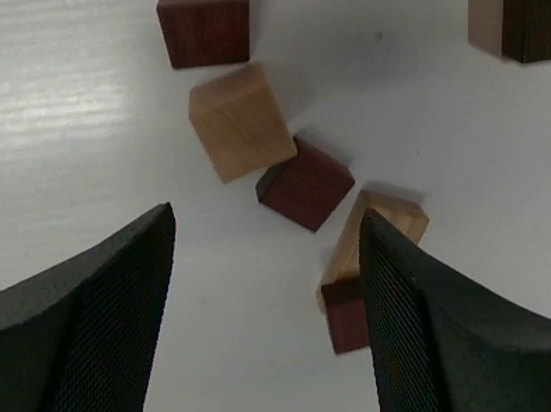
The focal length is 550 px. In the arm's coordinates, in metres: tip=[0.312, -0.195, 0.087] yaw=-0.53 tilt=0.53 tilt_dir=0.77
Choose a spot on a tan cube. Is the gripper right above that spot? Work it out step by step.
Tan cube: pixel (239, 124)
Going straight down, the gripper lands at: (248, 149)
Error right in the picture ≈ -0.003 m
Error up in the picture ≈ 0.010 m
Picture right, in the arm's axes = (cos(yaw), sin(yaw)) = (cos(-0.53), sin(-0.53)) = (0.863, -0.506)
Picture up, in the arm's axes = (-sin(yaw), cos(yaw)) = (0.506, 0.863)
Move = error right · picture right + error up · picture up = -0.003 · (0.863, -0.506) + 0.010 · (0.506, 0.863) = (0.002, 0.010) m
Goal = tip + move = (0.312, -0.195) + (0.002, 0.010) = (0.314, -0.185) m
Length of the move = √(0.002² + 0.010²) = 0.010 m
Lined up (within 0.02 m)? 0.010 < 0.02, so yes
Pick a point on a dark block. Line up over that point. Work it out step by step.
Dark block: pixel (205, 24)
Going straight down, the gripper lands at: (248, 149)
Error right in the picture ≈ -0.013 m
Error up in the picture ≈ 0.042 m
Picture right, in the arm's axes = (cos(yaw), sin(yaw)) = (cos(-0.53), sin(-0.53)) = (0.863, -0.506)
Picture up, in the arm's axes = (-sin(yaw), cos(yaw)) = (0.506, 0.863)
Move = error right · picture right + error up · picture up = -0.013 · (0.863, -0.506) + 0.042 · (0.506, 0.863) = (0.010, 0.043) m
Goal = tip + move = (0.312, -0.195) + (0.010, 0.043) = (0.322, -0.152) m
Length of the move = √(0.010² + 0.043²) = 0.044 m
Already lined up (within 0.02 m)? 0.044 ≥ 0.02, so no
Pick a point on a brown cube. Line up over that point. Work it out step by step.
Brown cube: pixel (345, 304)
Going straight down, the gripper lands at: (248, 149)
Error right in the picture ≈ 0.041 m
Error up in the picture ≈ -0.074 m
Picture right, in the arm's axes = (cos(yaw), sin(yaw)) = (cos(-0.53), sin(-0.53)) = (0.863, -0.506)
Picture up, in the arm's axes = (-sin(yaw), cos(yaw)) = (0.506, 0.863)
Move = error right · picture right + error up · picture up = 0.041 · (0.863, -0.506) + (-0.074) · (0.506, 0.863) = (-0.002, -0.085) m
Goal = tip + move = (0.312, -0.195) + (-0.002, -0.085) = (0.310, -0.280) m
Length of the move = √((-0.002)² + (-0.085)²) = 0.085 m
Already lined up (within 0.02 m)? 0.085 ≥ 0.02, so no
